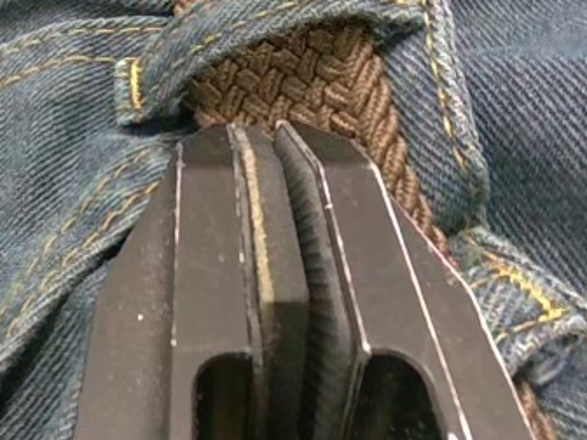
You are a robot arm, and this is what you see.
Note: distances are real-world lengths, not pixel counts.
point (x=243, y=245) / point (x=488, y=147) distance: 2.0 in
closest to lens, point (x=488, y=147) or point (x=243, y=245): point (x=243, y=245)
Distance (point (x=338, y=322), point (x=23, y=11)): 3.7 in
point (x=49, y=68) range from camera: 4.5 in
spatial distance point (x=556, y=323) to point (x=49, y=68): 3.5 in
